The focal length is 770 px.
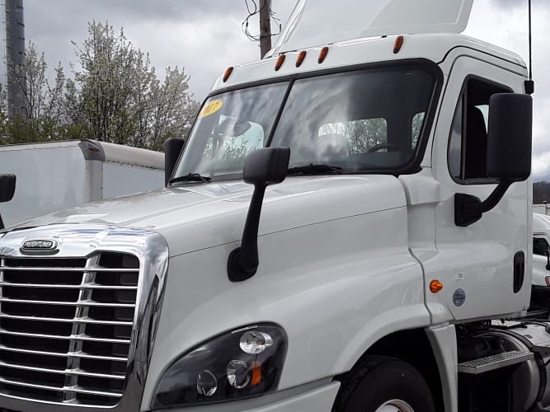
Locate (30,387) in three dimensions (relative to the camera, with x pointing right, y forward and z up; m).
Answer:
(-1.08, 3.52, -0.81)

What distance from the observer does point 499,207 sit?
16.0 ft

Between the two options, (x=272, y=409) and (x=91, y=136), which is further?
(x=91, y=136)

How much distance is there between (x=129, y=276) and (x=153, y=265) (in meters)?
0.12

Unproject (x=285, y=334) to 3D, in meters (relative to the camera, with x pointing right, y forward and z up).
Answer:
(0.05, 3.28, -0.55)

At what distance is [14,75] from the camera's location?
24781 millimetres

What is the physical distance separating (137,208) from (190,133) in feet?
5.28

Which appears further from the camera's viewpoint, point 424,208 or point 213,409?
point 424,208

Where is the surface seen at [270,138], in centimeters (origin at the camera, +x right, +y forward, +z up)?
(-2, 471, 40)

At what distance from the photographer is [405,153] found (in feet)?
14.3

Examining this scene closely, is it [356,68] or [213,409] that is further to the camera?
[356,68]

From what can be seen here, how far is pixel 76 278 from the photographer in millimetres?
3381

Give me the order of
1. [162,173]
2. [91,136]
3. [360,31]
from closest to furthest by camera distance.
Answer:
1. [360,31]
2. [162,173]
3. [91,136]

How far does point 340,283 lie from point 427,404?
0.89 m

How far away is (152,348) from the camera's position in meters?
3.17

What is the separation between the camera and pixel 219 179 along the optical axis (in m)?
4.75

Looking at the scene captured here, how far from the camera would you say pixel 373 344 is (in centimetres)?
371

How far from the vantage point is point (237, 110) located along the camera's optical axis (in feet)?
16.7

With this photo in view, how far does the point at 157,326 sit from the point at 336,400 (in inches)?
36.7

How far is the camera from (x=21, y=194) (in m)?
13.9

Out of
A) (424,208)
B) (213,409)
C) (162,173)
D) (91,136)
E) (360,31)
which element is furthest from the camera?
(91,136)

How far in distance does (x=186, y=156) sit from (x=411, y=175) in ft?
5.46

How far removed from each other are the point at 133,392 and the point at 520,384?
2.86m
